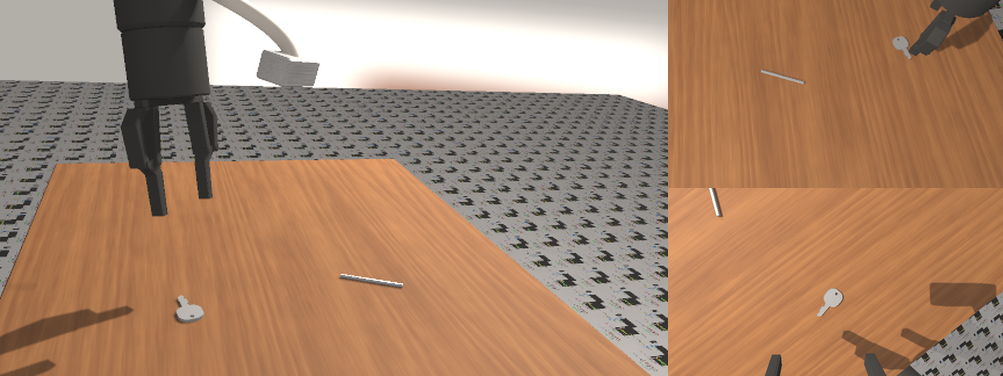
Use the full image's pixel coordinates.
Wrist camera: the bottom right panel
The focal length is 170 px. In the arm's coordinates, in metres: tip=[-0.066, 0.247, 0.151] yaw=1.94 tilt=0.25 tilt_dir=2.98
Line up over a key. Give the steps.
Key: pixel (830, 300)
Spot straight below the gripper: (809, 317)
Error right in the image: about 0.028 m
Error up in the image: about 0.023 m
Image right, in the arm's axes = (cos(yaw), sin(yaw)) = (cos(1.94), sin(1.94)) = (-0.361, 0.933)
Image up, in the arm's axes = (-sin(yaw), cos(yaw)) = (-0.933, -0.361)
Move = error right * image right + error up * image up = 0.028 * (-0.361, 0.933) + 0.023 * (-0.933, -0.361) = (-0.032, 0.018) m
Target = tip + move = (-0.066, 0.247) + (-0.032, 0.018) = (-0.098, 0.265) m
Distance to move = sqrt((-0.032)^2 + 0.018^2) = 0.037 m
Lined up already (within 0.02 m)? 0.037 >= 0.02, so no
